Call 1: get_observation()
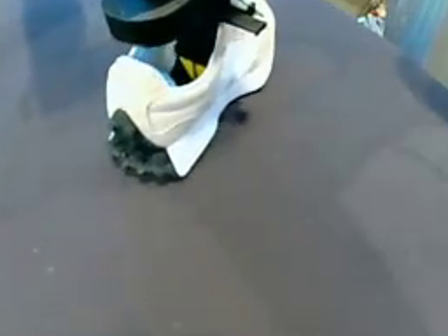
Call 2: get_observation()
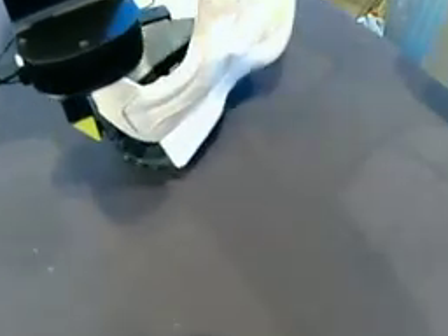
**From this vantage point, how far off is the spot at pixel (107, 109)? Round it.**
Approximately 11 inches.

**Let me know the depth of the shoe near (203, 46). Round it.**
Approximately 12 inches.

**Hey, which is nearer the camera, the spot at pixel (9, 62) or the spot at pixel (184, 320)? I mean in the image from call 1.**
The spot at pixel (184, 320).

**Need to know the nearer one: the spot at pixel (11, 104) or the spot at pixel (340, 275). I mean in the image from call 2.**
The spot at pixel (340, 275).

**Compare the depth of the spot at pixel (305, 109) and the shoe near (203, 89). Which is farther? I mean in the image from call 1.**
The spot at pixel (305, 109).

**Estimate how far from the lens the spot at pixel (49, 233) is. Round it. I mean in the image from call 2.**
Approximately 13 inches.

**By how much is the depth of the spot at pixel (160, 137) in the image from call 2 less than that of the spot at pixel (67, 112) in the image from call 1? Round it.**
4 inches.

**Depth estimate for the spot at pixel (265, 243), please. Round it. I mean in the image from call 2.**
Approximately 13 inches.

